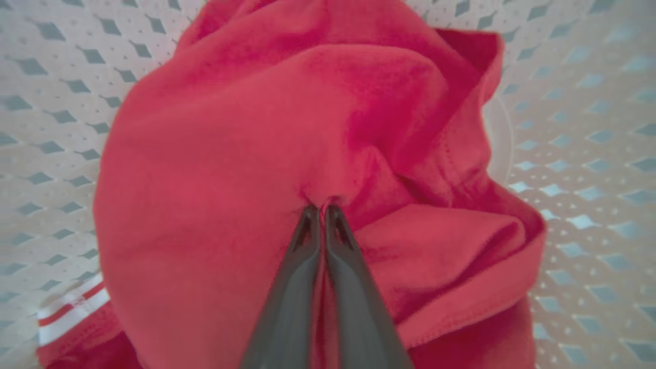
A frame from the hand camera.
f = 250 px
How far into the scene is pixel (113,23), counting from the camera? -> approx. 88 mm
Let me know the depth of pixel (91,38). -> approx. 85 mm
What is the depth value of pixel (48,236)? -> approx. 102 mm
